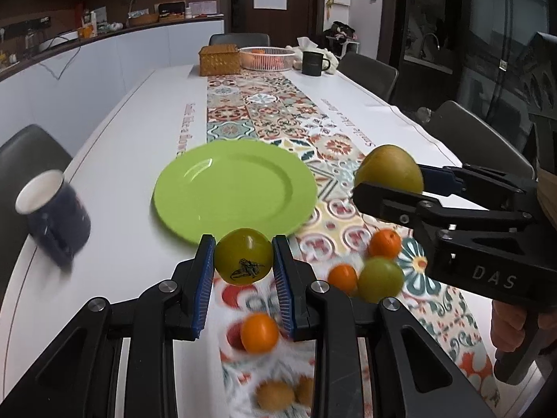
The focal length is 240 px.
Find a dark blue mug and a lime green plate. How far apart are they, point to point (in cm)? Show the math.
Dark blue mug: pixel (58, 219), depth ≈ 21.0 cm
Lime green plate: pixel (221, 187), depth ≈ 33.7 cm
Gap in the image plane ≈ 18.1 cm
Depth gap = 33.7 - 21.0 = 12.7 cm
Distance = √(gap in the image plane² + depth gap²) = √(18.1² + 12.7²) = 22.1 cm
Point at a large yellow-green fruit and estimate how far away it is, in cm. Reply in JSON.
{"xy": [388, 166], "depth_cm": 12.1}
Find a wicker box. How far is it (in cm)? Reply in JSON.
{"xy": [218, 60], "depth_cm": 82.5}
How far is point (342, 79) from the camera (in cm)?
87.1
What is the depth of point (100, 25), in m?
1.535
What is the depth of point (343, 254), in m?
0.249
